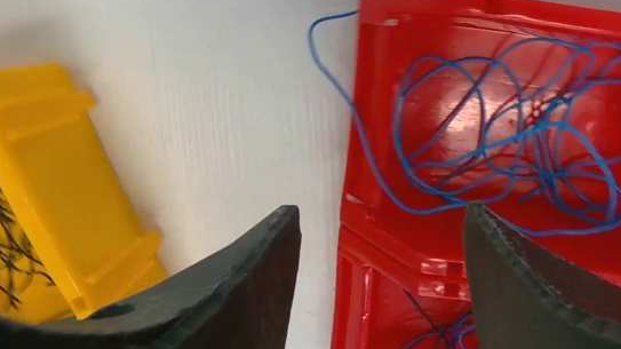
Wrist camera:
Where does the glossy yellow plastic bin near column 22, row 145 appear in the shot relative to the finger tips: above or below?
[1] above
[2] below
[1]
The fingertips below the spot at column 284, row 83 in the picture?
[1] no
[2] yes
[2]
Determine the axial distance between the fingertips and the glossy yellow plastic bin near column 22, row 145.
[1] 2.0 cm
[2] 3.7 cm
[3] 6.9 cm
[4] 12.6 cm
[3]
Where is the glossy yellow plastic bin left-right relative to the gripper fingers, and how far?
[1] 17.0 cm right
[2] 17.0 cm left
[2]
